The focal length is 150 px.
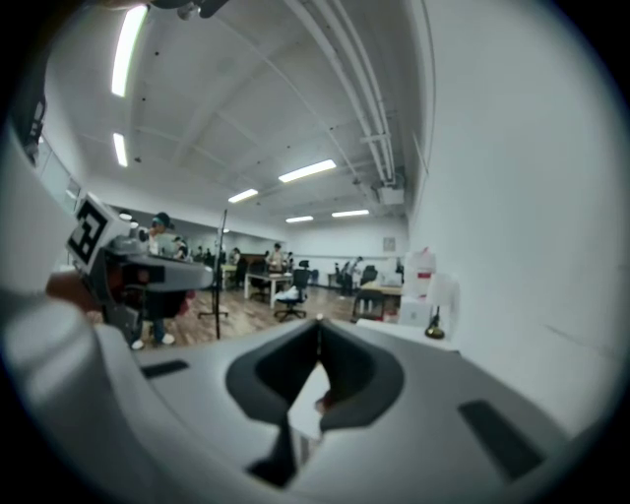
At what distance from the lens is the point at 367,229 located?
573.8 centimetres

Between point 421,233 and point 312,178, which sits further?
point 312,178

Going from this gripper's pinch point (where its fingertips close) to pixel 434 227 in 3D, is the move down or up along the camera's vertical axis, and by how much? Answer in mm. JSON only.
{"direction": "up", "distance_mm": 240}

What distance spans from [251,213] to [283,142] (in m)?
3.698

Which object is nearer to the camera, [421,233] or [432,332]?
[432,332]

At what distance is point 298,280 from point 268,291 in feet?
6.449

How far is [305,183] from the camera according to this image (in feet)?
13.291

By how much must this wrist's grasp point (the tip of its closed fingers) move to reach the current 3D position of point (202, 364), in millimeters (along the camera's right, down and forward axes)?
(-41, -5, -66)

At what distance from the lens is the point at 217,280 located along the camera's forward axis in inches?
56.16

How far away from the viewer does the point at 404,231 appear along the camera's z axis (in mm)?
5097

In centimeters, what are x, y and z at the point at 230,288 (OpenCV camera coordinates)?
(-314.3, 147.4, 463.3)

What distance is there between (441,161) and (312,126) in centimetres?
242.6

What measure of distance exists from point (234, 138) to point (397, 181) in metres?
3.677

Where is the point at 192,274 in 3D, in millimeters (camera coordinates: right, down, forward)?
(-141, 30, 131)

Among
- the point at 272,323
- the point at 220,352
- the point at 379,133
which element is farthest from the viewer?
the point at 272,323

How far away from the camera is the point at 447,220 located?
0.826 m

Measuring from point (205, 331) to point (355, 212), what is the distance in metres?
4.815

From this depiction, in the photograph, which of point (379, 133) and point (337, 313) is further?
point (337, 313)

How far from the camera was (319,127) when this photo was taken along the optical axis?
228.1 centimetres

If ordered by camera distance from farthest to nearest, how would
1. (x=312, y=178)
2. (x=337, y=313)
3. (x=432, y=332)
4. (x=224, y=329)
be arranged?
(x=312, y=178)
(x=337, y=313)
(x=224, y=329)
(x=432, y=332)

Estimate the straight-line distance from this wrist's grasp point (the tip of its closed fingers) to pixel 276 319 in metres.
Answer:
3.056

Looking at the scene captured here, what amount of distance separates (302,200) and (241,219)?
2.498 meters

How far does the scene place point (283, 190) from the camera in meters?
4.469

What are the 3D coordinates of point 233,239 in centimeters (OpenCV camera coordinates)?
(-358.8, -32.1, 562.1)

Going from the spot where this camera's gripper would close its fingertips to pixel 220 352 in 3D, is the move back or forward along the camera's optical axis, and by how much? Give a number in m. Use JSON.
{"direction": "back", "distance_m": 0.059}

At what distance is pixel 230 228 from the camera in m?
4.896

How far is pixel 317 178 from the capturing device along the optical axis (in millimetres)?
3779
